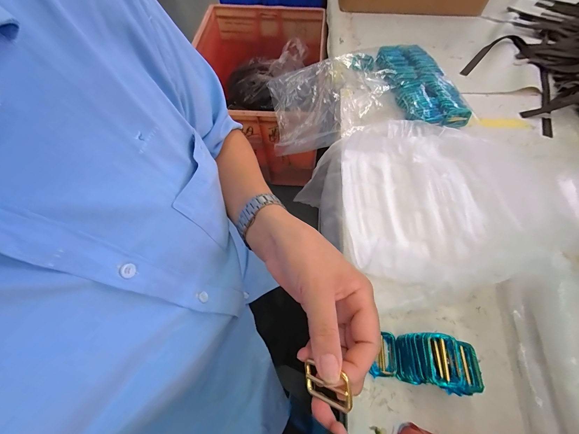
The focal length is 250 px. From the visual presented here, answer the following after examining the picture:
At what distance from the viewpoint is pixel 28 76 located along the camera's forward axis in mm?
133

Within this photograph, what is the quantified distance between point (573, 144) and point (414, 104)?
28.5cm

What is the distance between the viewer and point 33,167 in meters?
0.137

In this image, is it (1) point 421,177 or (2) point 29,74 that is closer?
(2) point 29,74

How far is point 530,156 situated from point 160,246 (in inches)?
22.29

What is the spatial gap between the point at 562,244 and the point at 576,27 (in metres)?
0.679

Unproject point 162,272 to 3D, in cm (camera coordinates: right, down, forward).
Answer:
(-10.5, 4.6, 21.2)

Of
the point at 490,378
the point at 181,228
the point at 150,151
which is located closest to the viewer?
the point at 150,151

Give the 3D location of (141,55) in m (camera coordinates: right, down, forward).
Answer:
(-0.109, -0.119, 0.188)

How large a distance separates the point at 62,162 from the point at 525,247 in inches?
19.23

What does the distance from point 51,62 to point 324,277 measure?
22.5cm

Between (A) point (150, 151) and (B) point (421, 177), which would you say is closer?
(A) point (150, 151)

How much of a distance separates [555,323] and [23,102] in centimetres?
46.7

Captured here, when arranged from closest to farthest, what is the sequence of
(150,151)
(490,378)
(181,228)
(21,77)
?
(21,77)
(150,151)
(181,228)
(490,378)

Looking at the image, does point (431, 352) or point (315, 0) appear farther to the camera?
point (315, 0)

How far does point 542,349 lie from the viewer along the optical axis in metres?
0.268

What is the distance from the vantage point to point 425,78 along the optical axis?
1.618 ft

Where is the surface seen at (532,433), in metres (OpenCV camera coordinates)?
(0.244, 0.217, 0.254)

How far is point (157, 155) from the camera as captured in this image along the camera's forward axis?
0.647ft

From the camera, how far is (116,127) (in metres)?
0.169

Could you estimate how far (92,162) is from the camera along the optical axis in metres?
0.159

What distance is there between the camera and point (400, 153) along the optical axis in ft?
1.374

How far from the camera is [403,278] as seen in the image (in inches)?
12.34
